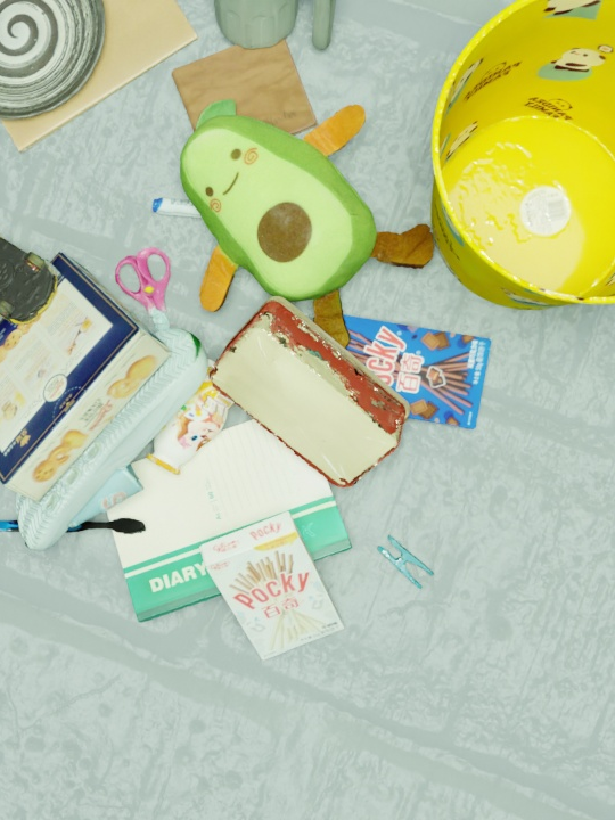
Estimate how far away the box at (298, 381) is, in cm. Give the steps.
Endpoints: (238, 331), (385, 457)
Actual span ≈ 17.1 cm
Span in the image = sqrt((385 - 238)^2 + (457 - 331)^2) = 194 px
Focal length ≈ 1050 px
Depth = focal length * actual span / span in the image = 1050 * 17.1 / 194 = 92.6 cm
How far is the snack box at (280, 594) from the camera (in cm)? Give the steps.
Endpoints: (241, 528), (296, 648)
Actual span ≈ 11.8 cm
Span in the image = sqrt((296 - 241)^2 + (648 - 528)^2) = 132 px
Depth = focal length * actual span / span in the image = 1050 * 11.8 / 132 = 93.9 cm
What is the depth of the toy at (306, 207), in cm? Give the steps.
Endpoints: (208, 230), (430, 230)
Actual span ≈ 19.9 cm
Span in the image = 430 - 208 = 222 px
Depth = focal length * actual span / span in the image = 1050 * 19.9 / 222 = 94.1 cm
